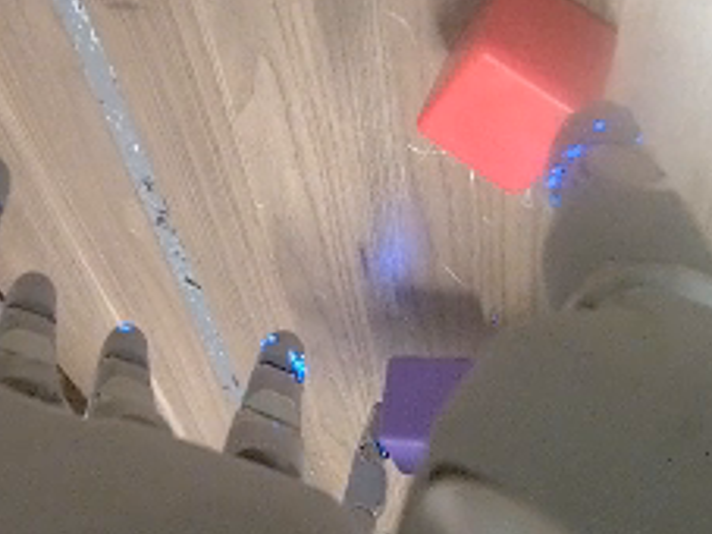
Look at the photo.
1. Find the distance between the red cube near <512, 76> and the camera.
Approx. 0.210 m.
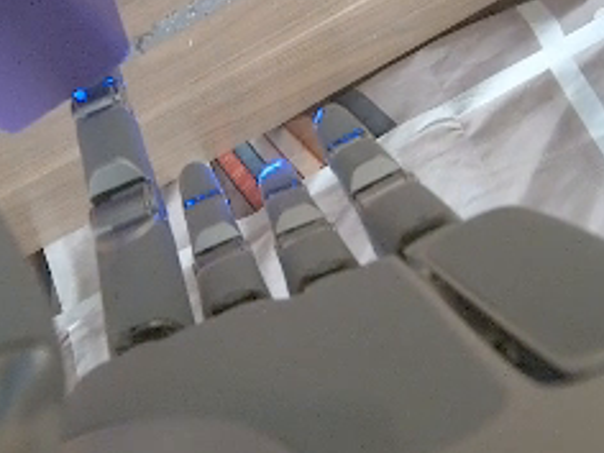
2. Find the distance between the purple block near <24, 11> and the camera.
Approx. 0.116 m.
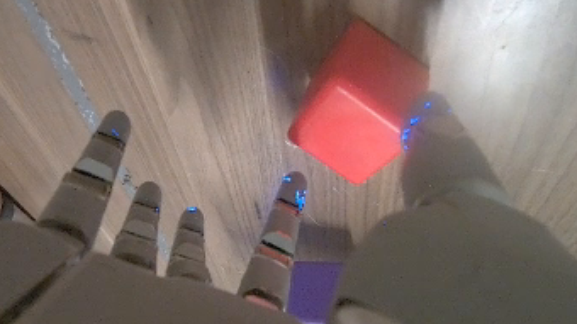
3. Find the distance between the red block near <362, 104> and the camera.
Approx. 0.141 m.
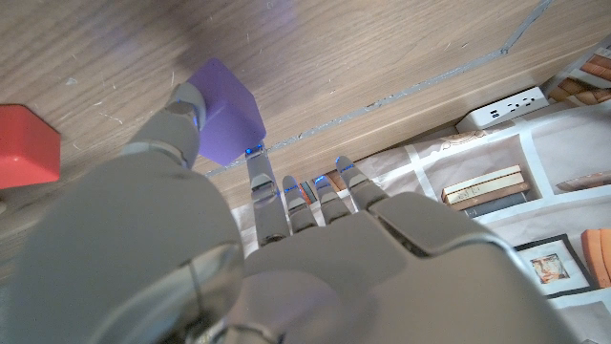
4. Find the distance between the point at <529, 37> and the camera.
Approx. 0.271 m.
